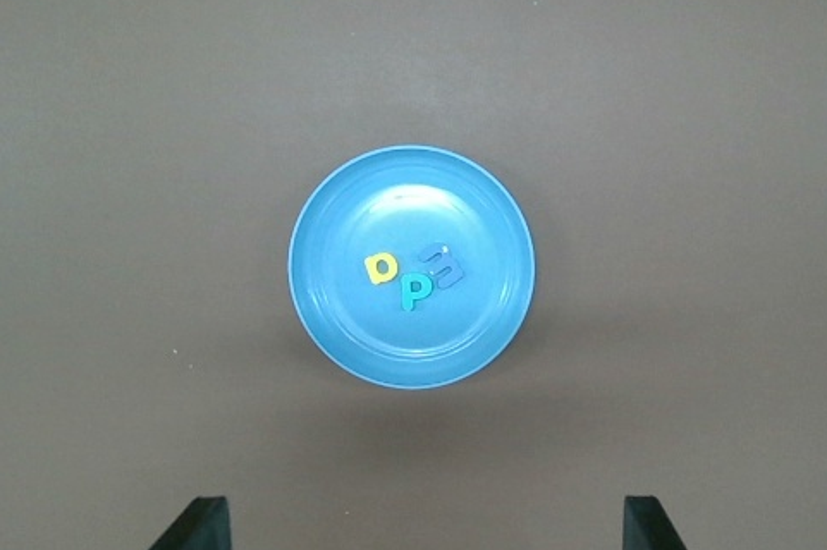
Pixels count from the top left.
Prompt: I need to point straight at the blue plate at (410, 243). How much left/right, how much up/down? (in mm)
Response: 41 millimeters to the left, 42 millimeters up

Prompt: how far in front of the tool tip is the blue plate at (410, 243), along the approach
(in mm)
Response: About 394 millimeters

